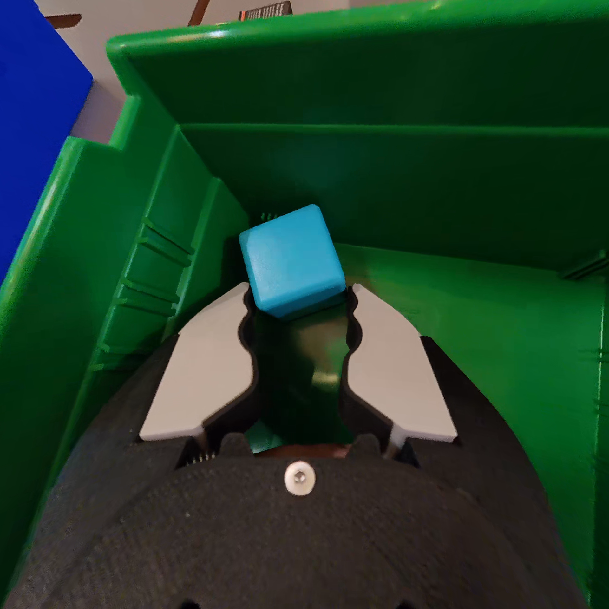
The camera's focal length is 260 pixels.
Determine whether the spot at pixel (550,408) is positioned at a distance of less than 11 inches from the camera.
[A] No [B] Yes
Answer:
[B] Yes
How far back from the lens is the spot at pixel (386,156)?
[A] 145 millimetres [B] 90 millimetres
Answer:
[B] 90 millimetres
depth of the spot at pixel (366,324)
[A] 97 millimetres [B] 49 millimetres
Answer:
[A] 97 millimetres
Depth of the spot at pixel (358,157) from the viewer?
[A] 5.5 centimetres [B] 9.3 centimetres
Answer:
[B] 9.3 centimetres
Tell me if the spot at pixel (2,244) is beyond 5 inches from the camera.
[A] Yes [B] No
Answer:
[A] Yes
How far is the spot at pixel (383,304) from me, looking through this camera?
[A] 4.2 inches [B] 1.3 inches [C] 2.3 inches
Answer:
[A] 4.2 inches
